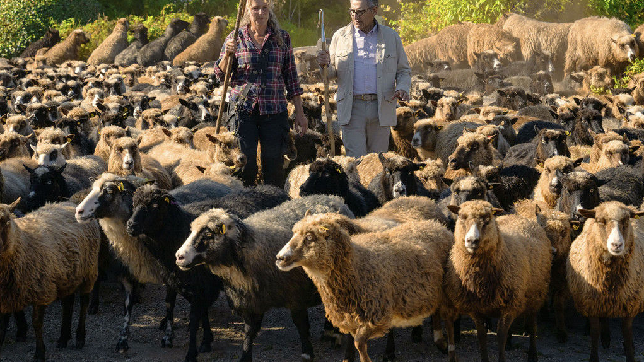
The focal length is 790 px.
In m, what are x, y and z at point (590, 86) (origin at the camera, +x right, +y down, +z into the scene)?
(5.91, -2.08, 17.47)

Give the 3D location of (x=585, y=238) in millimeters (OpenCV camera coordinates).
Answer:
(2071, 449, 6273)

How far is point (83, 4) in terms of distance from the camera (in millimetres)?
34998

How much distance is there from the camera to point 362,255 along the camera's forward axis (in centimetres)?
580

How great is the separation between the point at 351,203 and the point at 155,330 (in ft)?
7.60

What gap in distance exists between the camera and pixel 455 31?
73.3 feet

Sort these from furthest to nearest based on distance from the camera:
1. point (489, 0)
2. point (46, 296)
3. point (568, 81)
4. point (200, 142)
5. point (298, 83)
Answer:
point (489, 0), point (568, 81), point (200, 142), point (298, 83), point (46, 296)

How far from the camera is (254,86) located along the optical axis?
8.34 metres

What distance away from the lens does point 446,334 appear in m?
6.79

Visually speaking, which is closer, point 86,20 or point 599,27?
point 599,27

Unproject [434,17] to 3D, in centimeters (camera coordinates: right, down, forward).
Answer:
(361, -521, 2524)

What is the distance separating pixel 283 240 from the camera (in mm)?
6483

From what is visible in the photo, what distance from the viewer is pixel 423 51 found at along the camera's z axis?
22563 millimetres

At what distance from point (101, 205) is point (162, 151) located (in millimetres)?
4052

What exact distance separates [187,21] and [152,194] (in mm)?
29385

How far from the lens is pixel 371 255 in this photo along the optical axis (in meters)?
5.84

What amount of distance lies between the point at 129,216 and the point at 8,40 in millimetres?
29115

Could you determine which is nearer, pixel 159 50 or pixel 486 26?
pixel 486 26

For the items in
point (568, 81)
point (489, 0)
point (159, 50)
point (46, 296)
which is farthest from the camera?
point (159, 50)

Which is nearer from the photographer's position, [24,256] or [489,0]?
[24,256]

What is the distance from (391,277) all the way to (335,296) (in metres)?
0.43

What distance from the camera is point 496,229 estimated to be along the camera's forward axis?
595 cm

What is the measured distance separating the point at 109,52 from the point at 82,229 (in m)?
24.7
